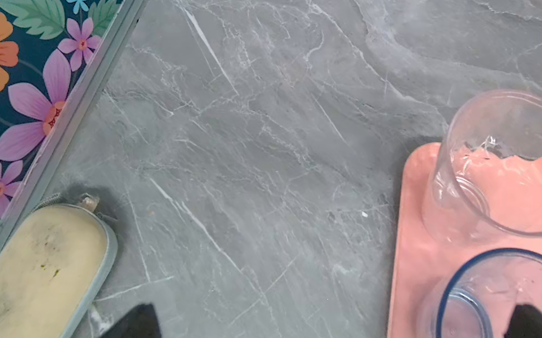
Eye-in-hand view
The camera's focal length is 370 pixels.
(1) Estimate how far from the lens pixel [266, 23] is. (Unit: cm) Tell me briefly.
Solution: Along the camera's viewing axis, pixel [266, 23] is 42.5 centimetres out.
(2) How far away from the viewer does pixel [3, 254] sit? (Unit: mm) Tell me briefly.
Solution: From the viewpoint of this photo, pixel [3, 254] is 339 millimetres away.
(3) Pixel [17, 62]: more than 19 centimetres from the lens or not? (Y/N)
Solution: Y
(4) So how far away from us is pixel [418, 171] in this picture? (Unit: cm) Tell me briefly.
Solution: Seen from the camera, pixel [418, 171] lies at a depth of 33.5 centimetres.
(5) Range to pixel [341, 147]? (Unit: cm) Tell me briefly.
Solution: The depth of pixel [341, 147] is 36.1 centimetres.
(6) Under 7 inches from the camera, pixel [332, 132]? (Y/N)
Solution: N
